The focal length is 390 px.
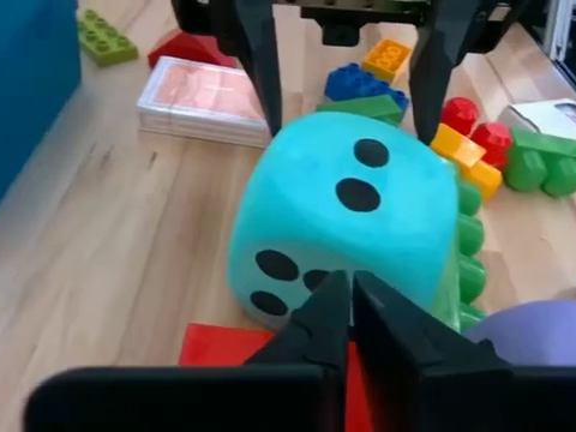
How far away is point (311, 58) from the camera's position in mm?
372

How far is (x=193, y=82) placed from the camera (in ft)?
0.925

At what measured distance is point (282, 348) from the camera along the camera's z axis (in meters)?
0.063

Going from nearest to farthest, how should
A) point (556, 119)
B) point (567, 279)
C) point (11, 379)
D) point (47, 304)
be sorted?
point (11, 379), point (47, 304), point (567, 279), point (556, 119)

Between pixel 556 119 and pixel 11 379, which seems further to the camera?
pixel 556 119

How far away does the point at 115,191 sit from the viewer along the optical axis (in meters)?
0.230

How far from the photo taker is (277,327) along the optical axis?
17.3cm

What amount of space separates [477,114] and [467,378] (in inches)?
11.44

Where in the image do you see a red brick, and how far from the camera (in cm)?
(221, 346), 14.1 cm

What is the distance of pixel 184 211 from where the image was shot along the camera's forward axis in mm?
228

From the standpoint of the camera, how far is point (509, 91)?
0.394m

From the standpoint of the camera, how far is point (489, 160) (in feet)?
0.903

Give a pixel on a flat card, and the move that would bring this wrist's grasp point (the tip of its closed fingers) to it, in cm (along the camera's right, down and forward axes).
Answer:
(203,107), offset (-7.5, -9.2, 15.6)

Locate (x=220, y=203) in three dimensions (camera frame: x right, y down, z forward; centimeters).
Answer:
(-4.0, -0.7, 23.6)

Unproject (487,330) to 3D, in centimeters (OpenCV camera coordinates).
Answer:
(7.3, 4.2, 13.6)

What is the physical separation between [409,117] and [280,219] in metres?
0.240

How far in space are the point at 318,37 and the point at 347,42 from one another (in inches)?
7.67

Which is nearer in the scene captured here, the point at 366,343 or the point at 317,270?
the point at 366,343

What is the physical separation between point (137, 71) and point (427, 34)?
0.745ft
